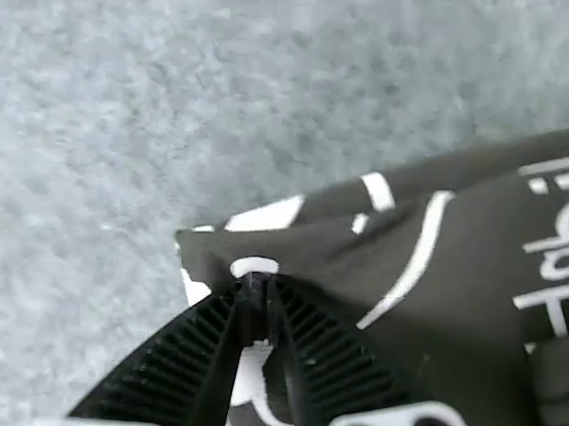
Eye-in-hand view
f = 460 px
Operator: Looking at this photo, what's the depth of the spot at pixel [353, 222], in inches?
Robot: Around 4.4 in.
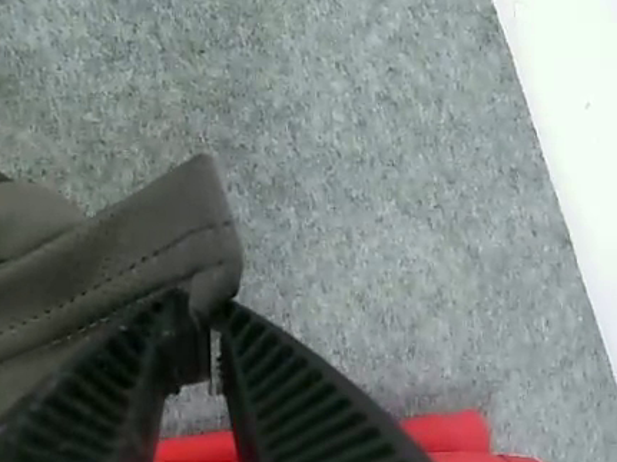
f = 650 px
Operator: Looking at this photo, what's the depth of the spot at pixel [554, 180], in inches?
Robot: Around 14.3 in.
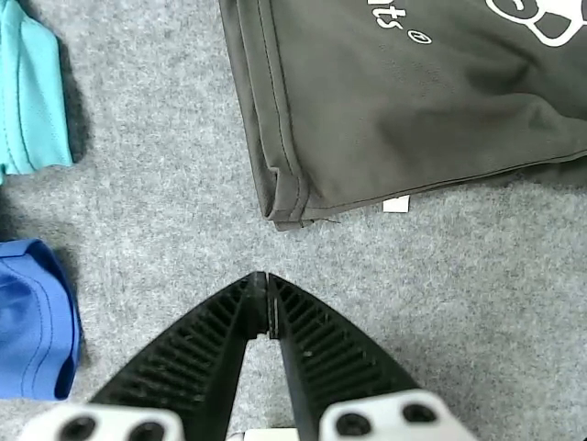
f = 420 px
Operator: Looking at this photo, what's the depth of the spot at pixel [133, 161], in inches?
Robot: Around 8.9 in.
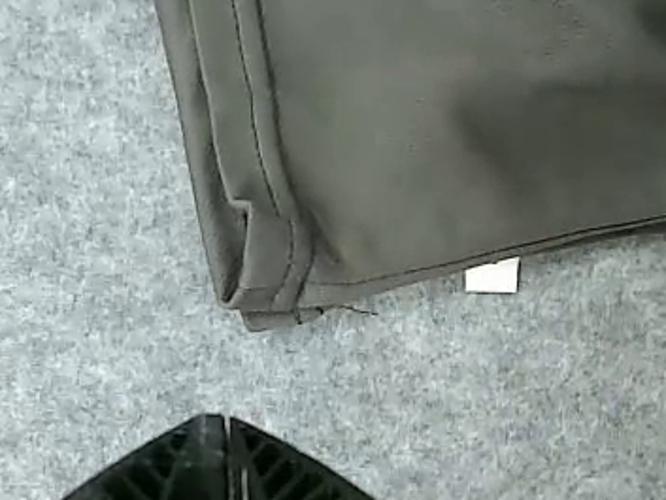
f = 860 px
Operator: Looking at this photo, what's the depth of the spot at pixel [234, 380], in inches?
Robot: Around 9.0 in.
